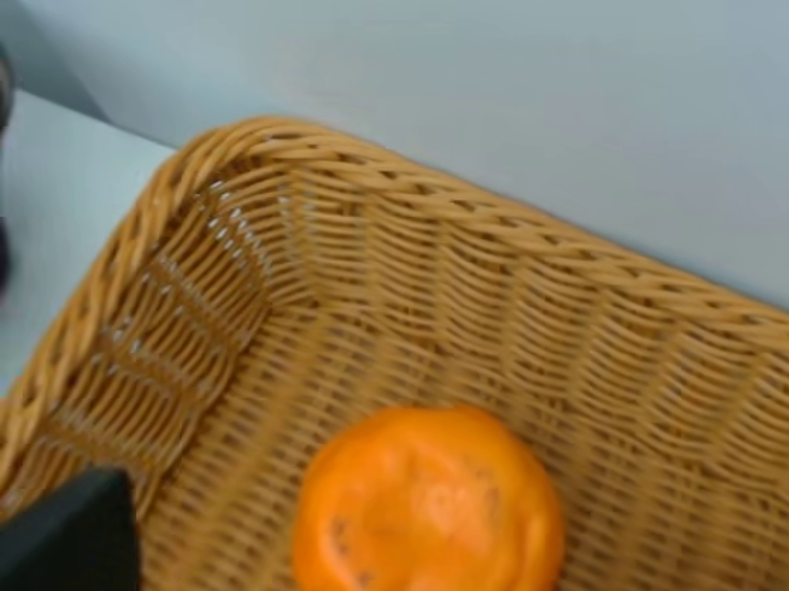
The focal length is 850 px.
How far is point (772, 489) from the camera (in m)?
0.28
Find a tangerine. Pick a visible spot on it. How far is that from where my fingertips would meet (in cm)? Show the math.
Where the fingertips would meet: pixel (487, 509), depth ≈ 12.0 cm
Tangerine: pixel (426, 518), depth ≈ 21.2 cm
Forward = object depth - fingertip depth = 21.2 - 12.0 = 9.2 cm
Right of the fingertips ≈ -1.2 cm
Down from the fingertips ≈ 2.6 cm
Total distance = √(forward² + right² + down²) = √(9.2² + (-1.2)² + 2.6²) = 9.6 cm
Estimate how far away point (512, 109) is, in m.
0.23
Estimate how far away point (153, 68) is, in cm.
28.6
